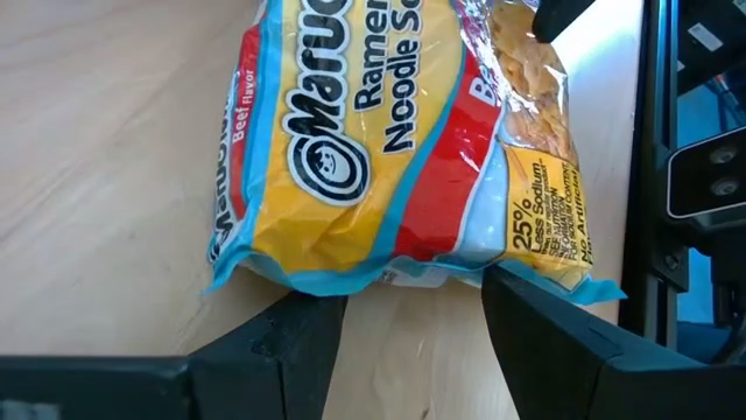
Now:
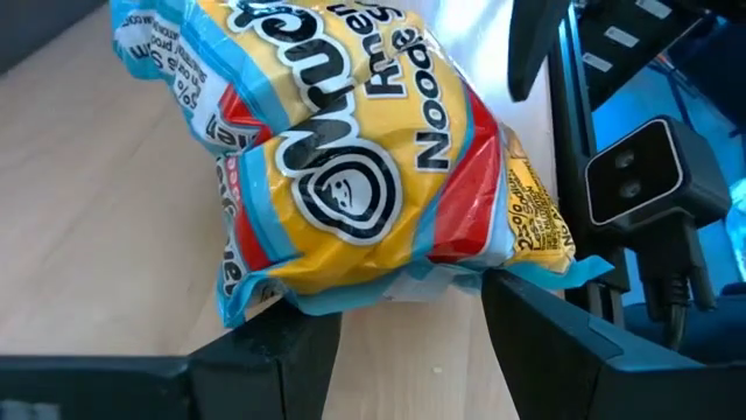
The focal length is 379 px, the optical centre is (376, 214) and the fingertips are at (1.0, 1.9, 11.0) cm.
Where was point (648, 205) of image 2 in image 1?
[738, 208]
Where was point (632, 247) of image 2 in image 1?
[702, 250]
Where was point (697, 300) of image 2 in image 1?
out of view
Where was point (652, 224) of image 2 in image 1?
[736, 228]
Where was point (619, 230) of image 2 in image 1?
[698, 228]
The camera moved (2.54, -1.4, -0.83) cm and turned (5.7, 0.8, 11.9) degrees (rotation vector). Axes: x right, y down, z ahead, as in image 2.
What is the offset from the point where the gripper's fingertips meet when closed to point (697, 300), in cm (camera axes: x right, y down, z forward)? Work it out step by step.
Same point in image 1: out of view, so can't triangulate
Depth ≈ 14.0 cm
Right of the camera ≈ 12.1 cm
Down from the camera ≈ 3.2 cm
Offset = (right, down, depth) − fingertips = (12.1, 3.2, 14.0) − (1.0, 1.9, 11.0) = (11.1, 1.3, 3.0) cm
Would the fingertips close on that exact spot? no
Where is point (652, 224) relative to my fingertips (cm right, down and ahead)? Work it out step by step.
Same point in image 1: (736, 228)
Lens distortion: small
With the camera's turn undone = (736, 228) rotated by (-5.7, -0.8, -11.9) degrees = (725, 192)
Disparity in x = 725 − 652 = 73 px
Pixels from centre = 725 − 376 = 349 px
Depth = (focal length × move right − pixels from centre × move ahead) / disparity = (379 × 2.54 − 349 × (-0.83)) / 73 = (962.66 − (-289.67)) / 73 = 1252.33 / 73 = 17.2 cm
Right of the camera ≈ 12.7 cm
Down from the camera ≈ 0.5 cm
Offset = (right, down, depth) − fingertips = (12.7, 0.5, 17.2) − (1.0, 1.9, 11.0) = (11.7, -1.4, 6.2) cm
Would the fingertips close on that exact spot? no
